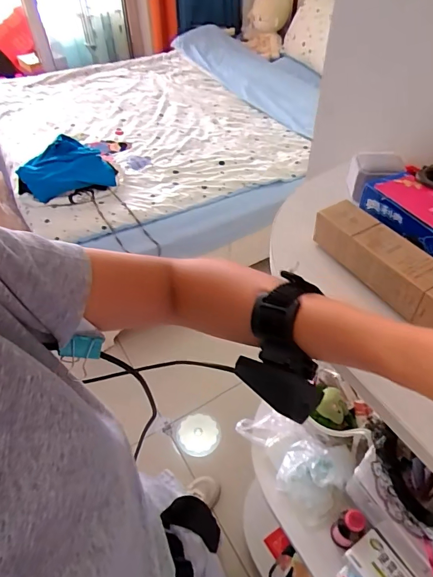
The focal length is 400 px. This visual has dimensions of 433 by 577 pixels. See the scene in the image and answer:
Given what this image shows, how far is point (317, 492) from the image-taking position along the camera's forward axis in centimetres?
73.4

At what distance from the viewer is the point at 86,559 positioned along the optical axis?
21.9 cm

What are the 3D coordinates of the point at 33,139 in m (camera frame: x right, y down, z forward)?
(-0.888, -0.724, 1.960)

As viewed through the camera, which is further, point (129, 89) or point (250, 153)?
point (129, 89)

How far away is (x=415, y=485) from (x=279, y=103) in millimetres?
2170

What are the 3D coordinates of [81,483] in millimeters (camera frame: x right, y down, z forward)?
(-79, 115, 238)

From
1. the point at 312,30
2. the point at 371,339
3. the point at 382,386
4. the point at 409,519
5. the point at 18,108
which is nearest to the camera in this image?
the point at 371,339

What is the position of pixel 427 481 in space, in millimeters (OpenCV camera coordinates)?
(284, 259, 542)

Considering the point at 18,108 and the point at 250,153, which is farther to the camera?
the point at 18,108

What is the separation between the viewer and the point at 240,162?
1765mm

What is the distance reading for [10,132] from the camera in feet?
6.47

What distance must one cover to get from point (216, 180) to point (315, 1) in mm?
1400

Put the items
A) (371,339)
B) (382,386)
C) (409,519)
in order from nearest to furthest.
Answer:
(371,339) < (382,386) < (409,519)

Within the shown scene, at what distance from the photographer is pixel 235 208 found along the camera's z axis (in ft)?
5.03

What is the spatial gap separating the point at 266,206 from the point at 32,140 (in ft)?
4.04

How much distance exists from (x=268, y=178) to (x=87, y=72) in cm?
158.2

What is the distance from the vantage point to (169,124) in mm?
2063

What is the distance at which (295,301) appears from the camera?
11.16 inches

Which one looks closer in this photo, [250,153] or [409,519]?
[409,519]

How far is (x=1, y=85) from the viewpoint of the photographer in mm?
2345

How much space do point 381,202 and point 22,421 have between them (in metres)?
0.37

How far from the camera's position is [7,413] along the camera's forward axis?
0.734 ft

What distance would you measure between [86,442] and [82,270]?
0.395 feet
